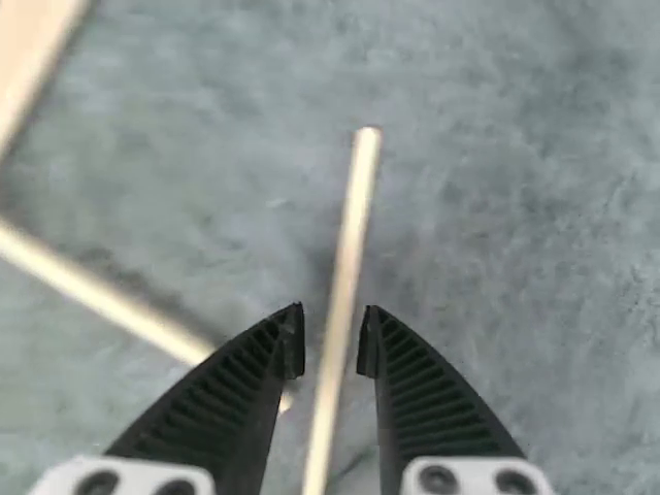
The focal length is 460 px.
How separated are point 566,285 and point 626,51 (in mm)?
74

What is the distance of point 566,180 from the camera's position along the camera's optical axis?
0.144 metres

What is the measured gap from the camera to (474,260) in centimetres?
14.2

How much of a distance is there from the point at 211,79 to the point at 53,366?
0.090 m

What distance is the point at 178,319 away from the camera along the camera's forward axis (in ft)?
0.433

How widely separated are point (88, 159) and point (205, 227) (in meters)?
0.034

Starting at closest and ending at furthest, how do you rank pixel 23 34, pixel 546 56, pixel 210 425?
pixel 210 425 → pixel 23 34 → pixel 546 56

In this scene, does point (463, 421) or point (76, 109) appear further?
point (76, 109)

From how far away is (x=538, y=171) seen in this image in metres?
0.142

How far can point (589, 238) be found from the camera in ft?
0.484

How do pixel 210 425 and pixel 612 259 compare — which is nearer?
pixel 210 425

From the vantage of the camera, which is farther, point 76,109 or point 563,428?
point 563,428

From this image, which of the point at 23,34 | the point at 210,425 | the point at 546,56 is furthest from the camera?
the point at 546,56

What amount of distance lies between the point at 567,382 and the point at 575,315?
0.073 ft

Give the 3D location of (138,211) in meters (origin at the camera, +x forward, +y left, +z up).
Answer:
(0.127, 0.055, 0.010)

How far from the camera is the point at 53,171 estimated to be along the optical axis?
0.400 feet

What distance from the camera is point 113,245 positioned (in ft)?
0.416

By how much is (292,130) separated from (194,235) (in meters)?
0.040

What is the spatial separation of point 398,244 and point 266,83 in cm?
5.9

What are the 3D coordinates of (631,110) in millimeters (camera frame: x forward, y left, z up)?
(145, -91, 43)

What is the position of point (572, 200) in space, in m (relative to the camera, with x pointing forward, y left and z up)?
(0.145, -0.072, 0.015)

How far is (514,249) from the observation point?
0.471 ft

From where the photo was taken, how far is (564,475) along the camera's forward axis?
0.156 m
